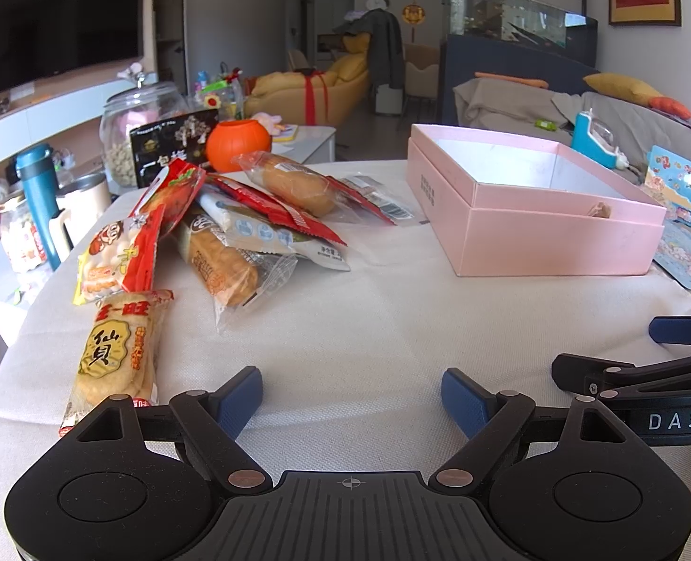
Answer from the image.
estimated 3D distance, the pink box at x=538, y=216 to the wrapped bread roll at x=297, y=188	18 centimeters.
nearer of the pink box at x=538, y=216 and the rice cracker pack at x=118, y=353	The rice cracker pack.
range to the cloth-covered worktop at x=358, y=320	20 centimeters.
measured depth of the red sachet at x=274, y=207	23 centimeters.
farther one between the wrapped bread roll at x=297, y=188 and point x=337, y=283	The wrapped bread roll at x=297, y=188.
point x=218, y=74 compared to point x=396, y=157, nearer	Point x=396, y=157.
